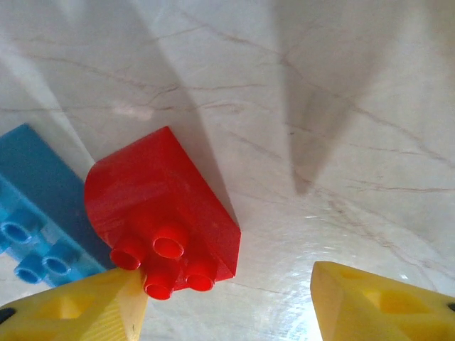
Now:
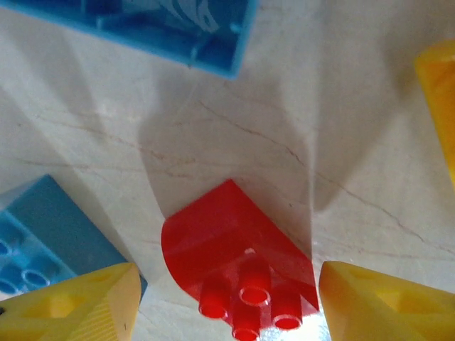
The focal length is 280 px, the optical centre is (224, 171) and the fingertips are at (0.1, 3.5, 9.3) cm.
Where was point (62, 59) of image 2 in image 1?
out of view
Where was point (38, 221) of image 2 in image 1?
[15, 169]
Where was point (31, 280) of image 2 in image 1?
[11, 234]
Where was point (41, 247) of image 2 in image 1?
[21, 199]
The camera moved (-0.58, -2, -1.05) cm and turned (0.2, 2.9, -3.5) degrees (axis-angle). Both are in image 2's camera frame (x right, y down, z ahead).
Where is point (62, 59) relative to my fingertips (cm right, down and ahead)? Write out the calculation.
In image 1: out of view, so can't triangulate
Depth ≈ 7.3 cm
Right of the camera = (x − centre x) × depth ÷ focal length = (62 − 224) × 7.3 ÷ 280 = -4.2 cm
Down from the camera = (y − centre y) × depth ÷ focal length = (59 − 171) × 7.3 ÷ 280 = -2.9 cm
Offset = (right, down, depth) − fingertips = (-4.2, -2.9, 7.3) − (0.1, 3.5, 9.3) = (-4.3, -6.4, -2.0) cm
Is that point where the fingertips would close? no
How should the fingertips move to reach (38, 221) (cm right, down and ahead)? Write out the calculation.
In image 1: (15, 169)
Lens distortion: small
Corrected for the turn = (15, 169) rotated by (-0.2, -2.9, 3.5) degrees = (-7, 156)
Disparity in y = 156 − 221 = -65 px
Pixels from centre = 156 − 171 = -15 px
Depth = (focal length × move down − pixels from centre × move ahead) ÷ disparity = (280 × (-2) − (-15) × (-1.05)) ÷ (-65) = (-560 − 15.75) ÷ (-65) = -575.75 ÷ (-65) = 8.9 cm
Right of the camera = (x − centre x) × depth ÷ focal length = (38 − 224) × 8.9 ÷ 280 = -5.9 cm
Down from the camera = (y − centre y) × depth ÷ focal length = (221 − 171) × 8.9 ÷ 280 = 1.6 cm
Offset = (right, down, depth) − fingertips = (-5.9, 1.6, 8.9) − (0.1, 3.5, 9.3) = (-6.0, -1.9, -0.4) cm
Is that point where the fingertips would close? no
